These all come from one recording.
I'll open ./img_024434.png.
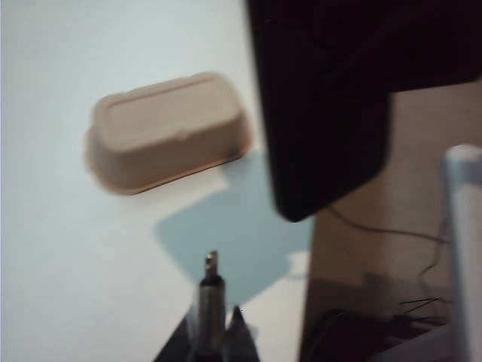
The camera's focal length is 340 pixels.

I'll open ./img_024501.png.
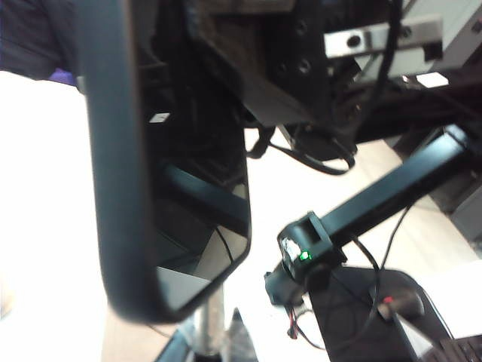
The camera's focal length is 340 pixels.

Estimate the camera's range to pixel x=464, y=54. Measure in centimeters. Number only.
235.2
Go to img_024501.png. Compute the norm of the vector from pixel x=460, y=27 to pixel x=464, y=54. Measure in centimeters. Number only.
19.1
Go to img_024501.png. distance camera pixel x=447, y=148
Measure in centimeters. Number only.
42.6
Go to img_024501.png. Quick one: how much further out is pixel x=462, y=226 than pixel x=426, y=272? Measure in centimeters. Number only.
81.8
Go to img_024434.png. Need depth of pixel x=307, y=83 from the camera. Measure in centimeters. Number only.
16.4
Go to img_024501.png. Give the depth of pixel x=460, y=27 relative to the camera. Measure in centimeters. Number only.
225.2
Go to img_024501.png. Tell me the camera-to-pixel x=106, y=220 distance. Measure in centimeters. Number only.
6.1
